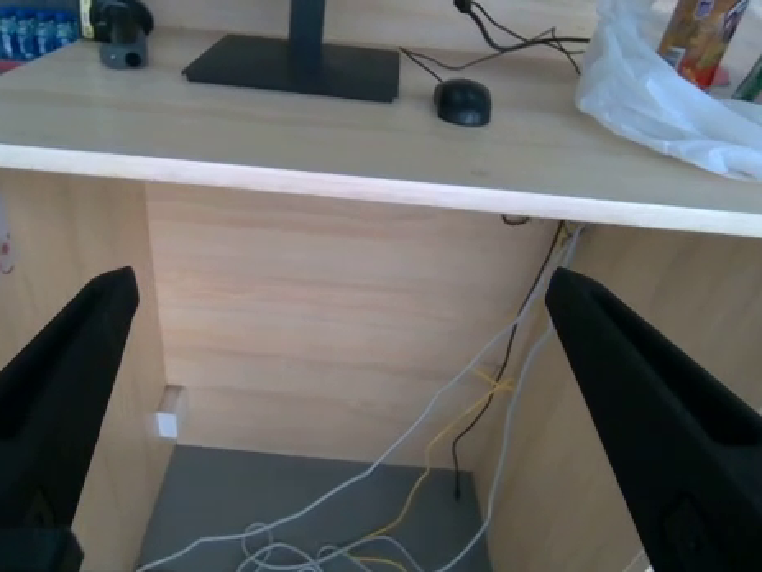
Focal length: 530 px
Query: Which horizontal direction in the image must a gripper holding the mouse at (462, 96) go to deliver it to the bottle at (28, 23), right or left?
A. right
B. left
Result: B
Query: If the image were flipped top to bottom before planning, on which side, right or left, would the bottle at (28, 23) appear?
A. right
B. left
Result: B
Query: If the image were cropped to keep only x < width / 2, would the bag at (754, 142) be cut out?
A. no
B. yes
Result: B
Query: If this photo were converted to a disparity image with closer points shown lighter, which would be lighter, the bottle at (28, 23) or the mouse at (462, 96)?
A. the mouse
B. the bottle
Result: A
